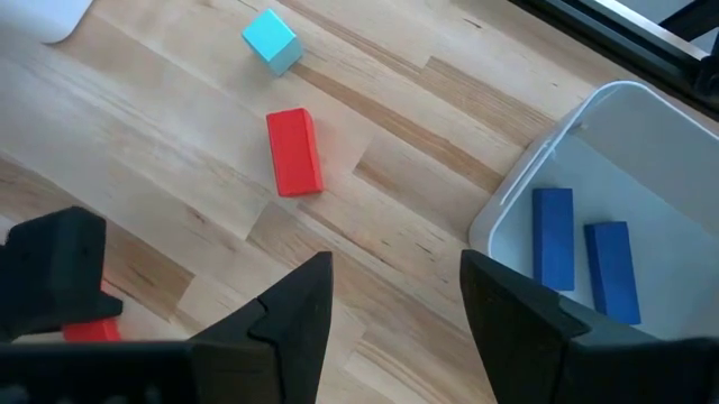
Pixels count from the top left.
1. If the photo is flipped horizontally, on which side of the small red block seen at column 98, row 331 would the purple-blue block seen at column 604, row 235 appear: right or left?
(A) right
(B) left
B
2. If someone crossed the purple-blue block seen at column 604, row 235 over to the gripper's opposite side, would it move left or right as seen by the camera?
(A) left
(B) right
A
3. Which edge of the small red block seen at column 98, row 331, left or right as the camera sees it, should a person grab to hold it at the end nearest the gripper?
(A) left
(B) right
B
